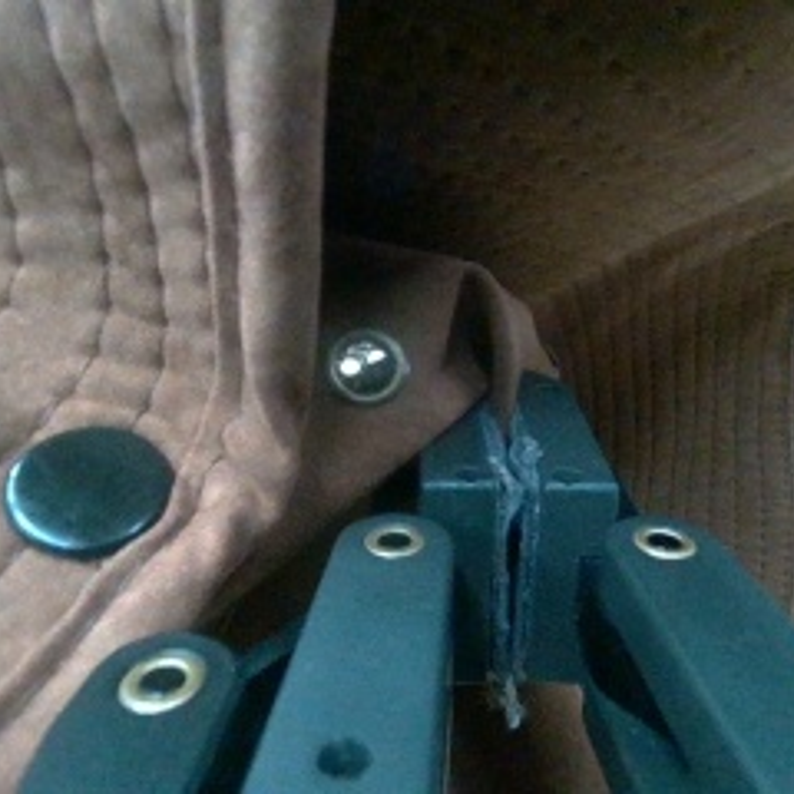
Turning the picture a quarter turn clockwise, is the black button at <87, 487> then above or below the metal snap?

Above.

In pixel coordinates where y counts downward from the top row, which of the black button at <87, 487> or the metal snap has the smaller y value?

The metal snap.

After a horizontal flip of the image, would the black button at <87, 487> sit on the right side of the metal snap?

Yes.

